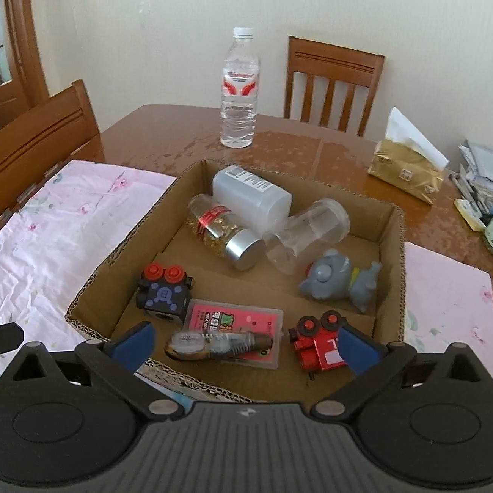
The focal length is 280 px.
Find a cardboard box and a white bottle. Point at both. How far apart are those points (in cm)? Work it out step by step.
Cardboard box: pixel (392, 266), depth ≈ 25.5 cm
White bottle: pixel (251, 199), depth ≈ 28.3 cm
Difference across the image ≈ 15.4 cm
Depth difference = 28.3 - 25.5 = 2.8 cm
Distance = sqrt(difference across the image^2 + depth difference^2) = sqrt(15.4^2 + 2.8^2) = 15.7 cm
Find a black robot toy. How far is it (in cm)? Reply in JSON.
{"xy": [164, 294], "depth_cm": 24.2}
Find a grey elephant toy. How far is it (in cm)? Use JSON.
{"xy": [339, 281], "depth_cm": 24.9}
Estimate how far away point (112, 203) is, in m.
0.375
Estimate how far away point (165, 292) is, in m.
0.242
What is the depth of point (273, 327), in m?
0.243
